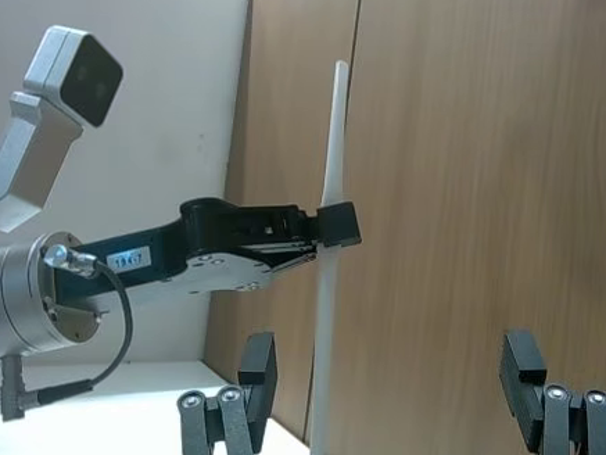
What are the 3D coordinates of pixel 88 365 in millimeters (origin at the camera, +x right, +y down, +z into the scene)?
(-350, 227, 924)

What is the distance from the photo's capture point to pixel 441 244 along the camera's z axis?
49.0cm

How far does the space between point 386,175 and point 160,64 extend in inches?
21.35

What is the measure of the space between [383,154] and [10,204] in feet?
1.25

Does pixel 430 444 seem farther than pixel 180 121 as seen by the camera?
No

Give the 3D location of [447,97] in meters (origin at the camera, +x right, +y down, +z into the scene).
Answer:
(0.136, -0.123, 0.505)

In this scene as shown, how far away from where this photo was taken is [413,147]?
0.54 meters

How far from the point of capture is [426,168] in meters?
0.52

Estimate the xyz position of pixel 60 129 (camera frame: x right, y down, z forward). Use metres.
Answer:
(-0.132, -0.054, 0.312)

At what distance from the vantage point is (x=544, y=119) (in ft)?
1.33

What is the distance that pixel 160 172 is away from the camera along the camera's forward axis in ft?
3.17

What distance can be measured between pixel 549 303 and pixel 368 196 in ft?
0.86

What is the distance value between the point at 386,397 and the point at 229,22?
0.74 metres

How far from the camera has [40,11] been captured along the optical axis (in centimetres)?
85.9

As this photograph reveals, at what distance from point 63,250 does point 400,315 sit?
35.4 cm

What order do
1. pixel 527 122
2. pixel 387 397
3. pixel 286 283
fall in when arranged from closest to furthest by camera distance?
pixel 527 122
pixel 387 397
pixel 286 283

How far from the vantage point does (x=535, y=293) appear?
0.39m

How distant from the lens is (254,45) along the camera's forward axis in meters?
0.96

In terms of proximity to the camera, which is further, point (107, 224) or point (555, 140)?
point (107, 224)

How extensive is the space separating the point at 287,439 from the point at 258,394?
0.54 metres

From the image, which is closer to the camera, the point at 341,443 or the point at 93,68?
the point at 93,68

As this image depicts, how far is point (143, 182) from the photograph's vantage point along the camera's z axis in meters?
0.96

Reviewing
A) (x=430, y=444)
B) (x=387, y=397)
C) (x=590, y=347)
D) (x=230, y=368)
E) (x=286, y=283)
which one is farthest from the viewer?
(x=230, y=368)
